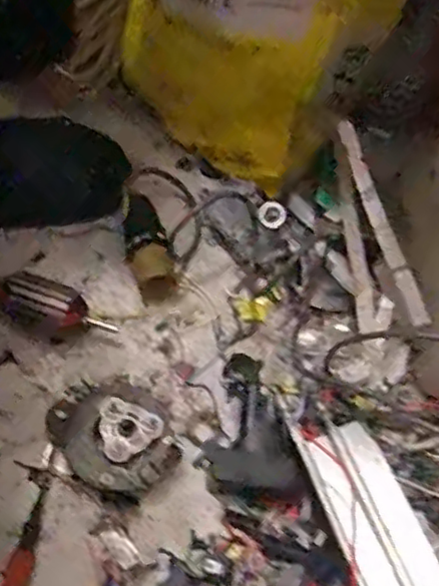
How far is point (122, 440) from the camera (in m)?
0.581
